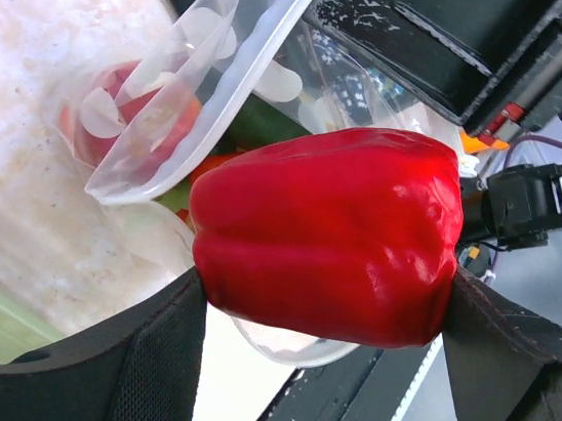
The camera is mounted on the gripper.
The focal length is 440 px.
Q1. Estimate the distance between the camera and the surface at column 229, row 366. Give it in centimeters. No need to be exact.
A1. The camera is 36 cm from the surface at column 229, row 366.

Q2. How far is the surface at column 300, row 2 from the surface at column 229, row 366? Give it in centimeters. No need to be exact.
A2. That's roughly 29 cm.

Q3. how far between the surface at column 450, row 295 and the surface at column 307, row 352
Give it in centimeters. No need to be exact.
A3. I'd say 11 cm.

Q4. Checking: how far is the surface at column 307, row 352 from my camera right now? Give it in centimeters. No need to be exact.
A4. Maybe 21 cm.

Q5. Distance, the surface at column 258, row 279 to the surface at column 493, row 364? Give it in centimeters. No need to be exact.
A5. Roughly 6 cm in a straight line.

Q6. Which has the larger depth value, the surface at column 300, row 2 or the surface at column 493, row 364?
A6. the surface at column 300, row 2

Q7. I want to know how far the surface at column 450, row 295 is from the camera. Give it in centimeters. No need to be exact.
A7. 12 cm or so.

